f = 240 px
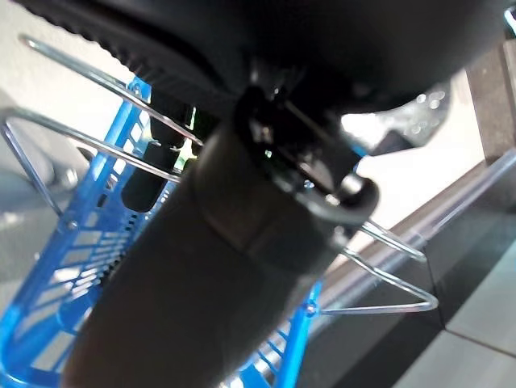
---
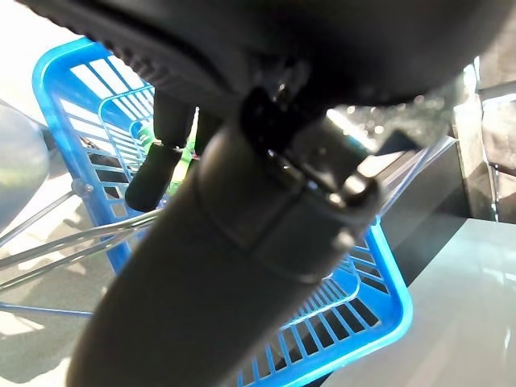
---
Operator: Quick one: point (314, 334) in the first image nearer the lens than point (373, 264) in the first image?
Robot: Yes
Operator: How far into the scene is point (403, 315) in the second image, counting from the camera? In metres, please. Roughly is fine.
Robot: 0.27 m
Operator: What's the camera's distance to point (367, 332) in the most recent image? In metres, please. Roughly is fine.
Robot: 0.29 m
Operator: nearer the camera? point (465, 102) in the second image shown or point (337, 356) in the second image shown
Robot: Point (337, 356) in the second image shown
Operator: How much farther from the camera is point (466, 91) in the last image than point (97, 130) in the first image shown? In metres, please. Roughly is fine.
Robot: 0.27 m
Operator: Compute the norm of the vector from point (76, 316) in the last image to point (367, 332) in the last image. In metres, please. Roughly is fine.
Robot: 0.52 m
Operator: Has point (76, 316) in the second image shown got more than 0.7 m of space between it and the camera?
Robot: No
